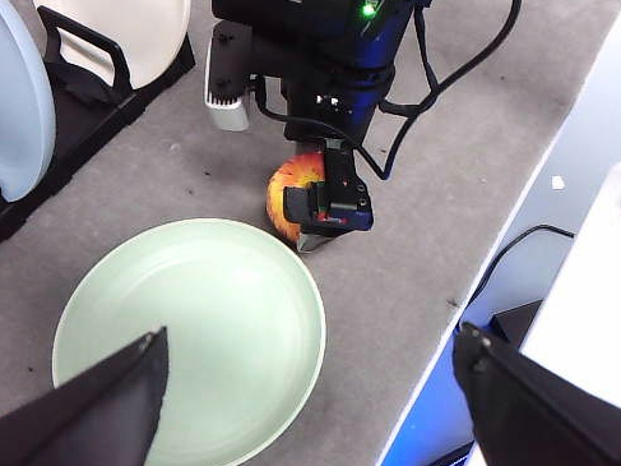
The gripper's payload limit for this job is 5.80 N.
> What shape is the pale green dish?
The pale green dish is round.
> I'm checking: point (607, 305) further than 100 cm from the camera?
Nope
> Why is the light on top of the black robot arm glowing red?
The light on the arm is actually glowing green, not red.
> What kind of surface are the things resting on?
A grey, flat surface
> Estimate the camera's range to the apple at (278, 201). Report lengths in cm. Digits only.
45.2
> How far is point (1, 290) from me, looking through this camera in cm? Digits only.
48.0
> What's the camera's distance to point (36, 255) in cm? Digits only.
49.6
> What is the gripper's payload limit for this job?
5.80 N
